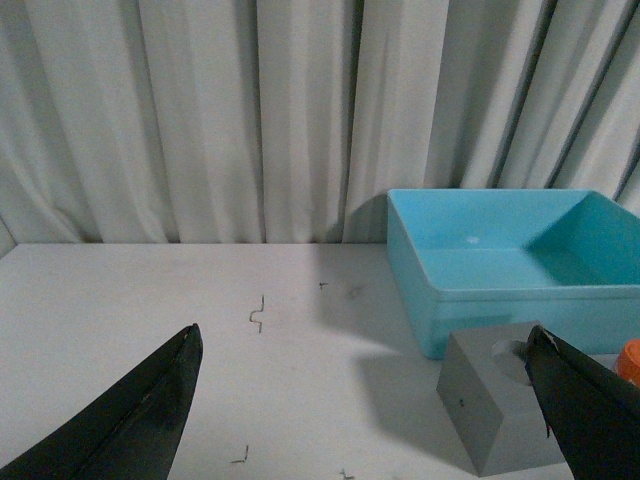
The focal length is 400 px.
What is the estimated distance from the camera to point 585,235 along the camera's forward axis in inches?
23.16

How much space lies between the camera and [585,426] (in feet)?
0.262

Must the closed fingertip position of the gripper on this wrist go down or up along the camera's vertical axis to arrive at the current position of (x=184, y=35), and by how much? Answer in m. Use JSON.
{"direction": "up", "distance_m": 0.261}

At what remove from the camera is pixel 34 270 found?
1.836ft

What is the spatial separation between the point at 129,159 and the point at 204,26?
0.201m

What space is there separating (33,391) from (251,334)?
221mm

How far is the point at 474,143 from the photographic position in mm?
549

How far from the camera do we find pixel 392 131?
0.522 m

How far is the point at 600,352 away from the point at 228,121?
0.517 meters

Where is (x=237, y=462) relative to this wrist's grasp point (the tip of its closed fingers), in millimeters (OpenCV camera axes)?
(-78, 161, 231)

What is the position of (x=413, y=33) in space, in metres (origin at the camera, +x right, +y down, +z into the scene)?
(0.109, -0.246, 0.460)

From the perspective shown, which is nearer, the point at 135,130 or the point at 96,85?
the point at 96,85

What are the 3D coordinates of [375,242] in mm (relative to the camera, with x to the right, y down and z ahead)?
(88, -5, 637)

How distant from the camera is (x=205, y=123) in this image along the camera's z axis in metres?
0.511

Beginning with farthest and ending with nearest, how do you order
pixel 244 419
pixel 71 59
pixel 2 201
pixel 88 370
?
pixel 2 201
pixel 71 59
pixel 88 370
pixel 244 419

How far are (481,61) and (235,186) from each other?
36.3 cm

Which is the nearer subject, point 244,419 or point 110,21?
point 244,419

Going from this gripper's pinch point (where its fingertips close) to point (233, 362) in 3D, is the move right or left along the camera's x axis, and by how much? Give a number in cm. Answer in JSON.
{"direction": "left", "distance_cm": 10.1}

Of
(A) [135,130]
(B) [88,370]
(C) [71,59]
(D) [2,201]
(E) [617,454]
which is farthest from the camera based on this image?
(D) [2,201]

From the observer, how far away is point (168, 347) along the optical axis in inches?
3.44

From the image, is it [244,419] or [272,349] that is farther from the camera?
[272,349]

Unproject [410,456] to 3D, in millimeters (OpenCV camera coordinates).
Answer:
(78, 180, 340)

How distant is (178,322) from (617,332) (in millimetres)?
488

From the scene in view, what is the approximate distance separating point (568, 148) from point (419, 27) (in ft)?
0.956

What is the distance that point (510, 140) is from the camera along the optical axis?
56.3 centimetres

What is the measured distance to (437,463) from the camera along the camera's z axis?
33.4cm

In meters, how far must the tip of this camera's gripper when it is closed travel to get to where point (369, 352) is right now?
0.356
